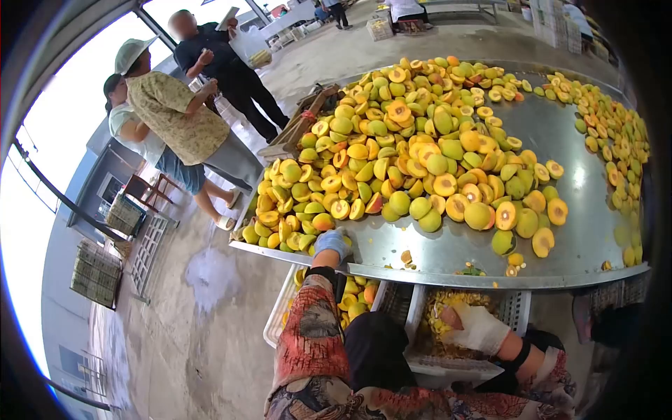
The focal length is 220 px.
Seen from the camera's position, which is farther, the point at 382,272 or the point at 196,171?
the point at 196,171

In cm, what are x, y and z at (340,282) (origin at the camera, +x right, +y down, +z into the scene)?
(2.7, 15.5, 45.2)

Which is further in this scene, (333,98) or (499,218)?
(333,98)

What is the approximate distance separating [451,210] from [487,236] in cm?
11.8

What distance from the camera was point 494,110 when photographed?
575 mm

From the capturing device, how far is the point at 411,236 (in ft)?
1.663

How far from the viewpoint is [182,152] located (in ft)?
2.884

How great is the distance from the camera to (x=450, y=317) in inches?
11.61

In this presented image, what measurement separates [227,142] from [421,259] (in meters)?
1.043

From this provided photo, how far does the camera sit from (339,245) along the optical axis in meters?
0.491

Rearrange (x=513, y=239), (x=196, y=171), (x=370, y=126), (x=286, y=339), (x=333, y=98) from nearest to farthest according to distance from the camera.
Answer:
1. (x=286, y=339)
2. (x=513, y=239)
3. (x=370, y=126)
4. (x=333, y=98)
5. (x=196, y=171)

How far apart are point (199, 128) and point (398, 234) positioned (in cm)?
93.1

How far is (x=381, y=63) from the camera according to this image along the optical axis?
6.607 feet

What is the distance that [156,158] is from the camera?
1078mm

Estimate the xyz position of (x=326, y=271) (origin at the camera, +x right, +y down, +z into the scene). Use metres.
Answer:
(-0.004, 0.119, 0.419)

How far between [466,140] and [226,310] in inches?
59.22

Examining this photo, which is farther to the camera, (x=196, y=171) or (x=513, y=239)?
(x=196, y=171)

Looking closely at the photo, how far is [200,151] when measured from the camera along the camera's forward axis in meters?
0.865

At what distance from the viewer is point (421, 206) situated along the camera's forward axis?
479mm

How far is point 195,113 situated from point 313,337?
1004 mm

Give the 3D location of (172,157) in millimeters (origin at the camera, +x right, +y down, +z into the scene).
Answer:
(-1031, -356, 1114)

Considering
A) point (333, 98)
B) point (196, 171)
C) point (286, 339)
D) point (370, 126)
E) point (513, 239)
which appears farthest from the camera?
point (196, 171)

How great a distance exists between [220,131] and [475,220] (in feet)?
3.513
